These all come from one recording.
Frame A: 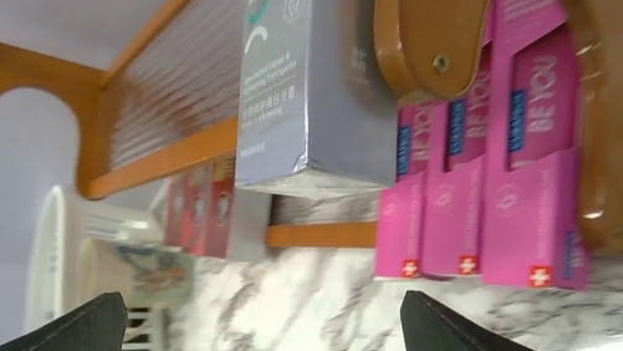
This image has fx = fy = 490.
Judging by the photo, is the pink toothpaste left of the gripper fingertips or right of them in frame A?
Right.
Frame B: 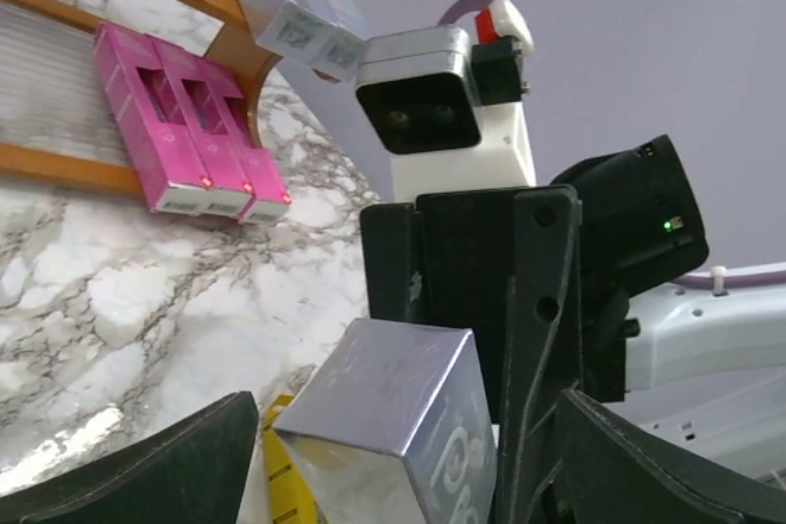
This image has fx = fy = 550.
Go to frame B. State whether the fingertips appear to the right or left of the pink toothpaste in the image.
Right.
